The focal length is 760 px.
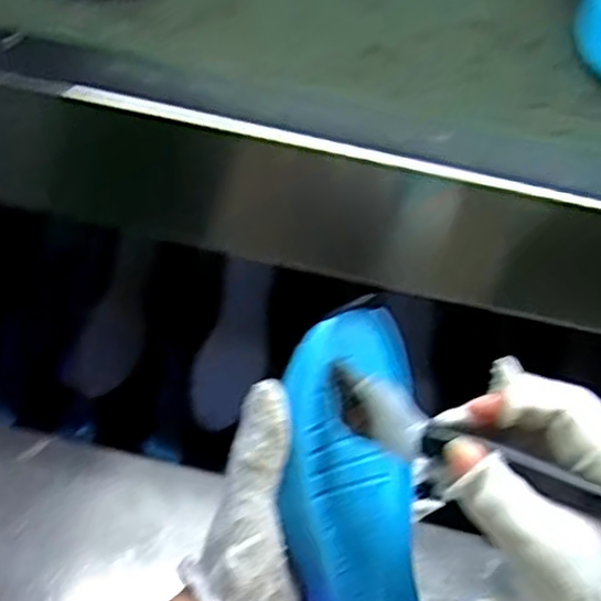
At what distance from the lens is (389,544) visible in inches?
16.99

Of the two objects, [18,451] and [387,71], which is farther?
[18,451]

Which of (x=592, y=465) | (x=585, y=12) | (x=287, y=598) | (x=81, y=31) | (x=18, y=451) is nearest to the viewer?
(x=592, y=465)

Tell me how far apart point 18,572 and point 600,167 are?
577 mm

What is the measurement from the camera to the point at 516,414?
34.4cm

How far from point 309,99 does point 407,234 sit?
21.9 centimetres

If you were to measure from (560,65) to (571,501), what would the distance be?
293 millimetres

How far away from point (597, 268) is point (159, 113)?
0.301 meters

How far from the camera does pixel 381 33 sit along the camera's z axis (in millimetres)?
516

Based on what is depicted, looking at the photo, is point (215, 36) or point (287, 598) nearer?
point (287, 598)

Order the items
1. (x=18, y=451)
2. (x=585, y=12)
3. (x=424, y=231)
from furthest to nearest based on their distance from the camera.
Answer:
(x=18, y=451) → (x=424, y=231) → (x=585, y=12)

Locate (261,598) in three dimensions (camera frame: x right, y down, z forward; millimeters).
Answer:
(-18, 148, 360)

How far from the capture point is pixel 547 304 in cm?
59.7

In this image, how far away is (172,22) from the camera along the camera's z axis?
48.0 cm

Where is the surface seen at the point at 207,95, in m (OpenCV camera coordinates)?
(-0.053, -0.109, 0.446)

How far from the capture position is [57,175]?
2.821 feet

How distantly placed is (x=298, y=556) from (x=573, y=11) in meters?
0.383

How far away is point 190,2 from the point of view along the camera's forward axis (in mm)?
492

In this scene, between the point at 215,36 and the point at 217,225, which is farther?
the point at 217,225

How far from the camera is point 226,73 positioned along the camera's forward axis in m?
0.467

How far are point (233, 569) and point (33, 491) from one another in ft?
1.450

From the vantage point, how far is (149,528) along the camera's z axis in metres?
0.703

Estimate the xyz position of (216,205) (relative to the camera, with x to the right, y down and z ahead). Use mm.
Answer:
(-91, -96, 837)
